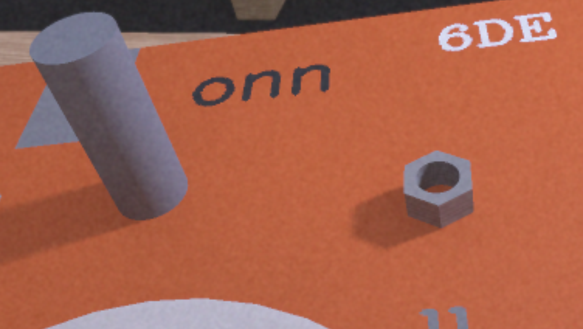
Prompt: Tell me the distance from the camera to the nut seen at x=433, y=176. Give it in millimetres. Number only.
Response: 216

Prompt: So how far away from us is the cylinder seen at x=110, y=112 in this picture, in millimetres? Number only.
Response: 207

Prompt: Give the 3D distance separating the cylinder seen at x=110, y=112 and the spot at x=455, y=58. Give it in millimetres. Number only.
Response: 124

